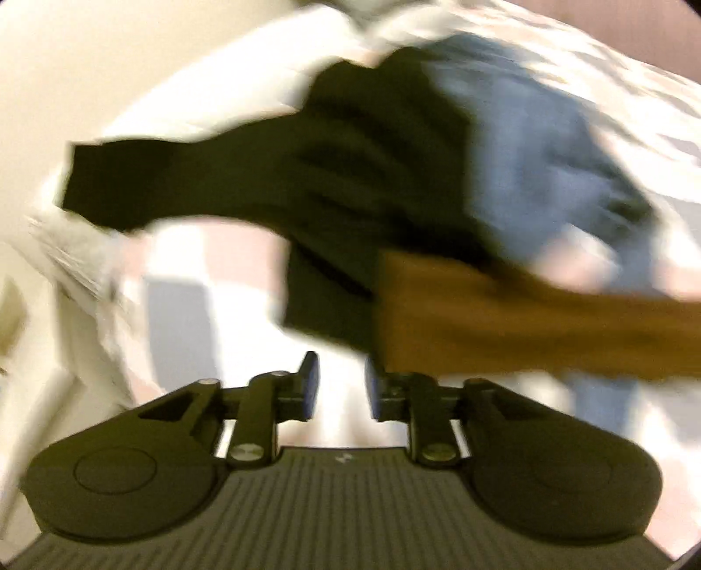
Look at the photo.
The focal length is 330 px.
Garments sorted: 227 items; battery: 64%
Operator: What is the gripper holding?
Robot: The gripper isn't holding anything.
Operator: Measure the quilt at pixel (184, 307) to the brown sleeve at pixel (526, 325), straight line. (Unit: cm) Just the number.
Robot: 30.3
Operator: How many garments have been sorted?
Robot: 227 items
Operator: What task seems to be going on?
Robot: Picking up clothes
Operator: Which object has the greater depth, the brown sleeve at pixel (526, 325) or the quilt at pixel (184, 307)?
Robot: quilt
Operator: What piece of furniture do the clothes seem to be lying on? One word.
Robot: Bed
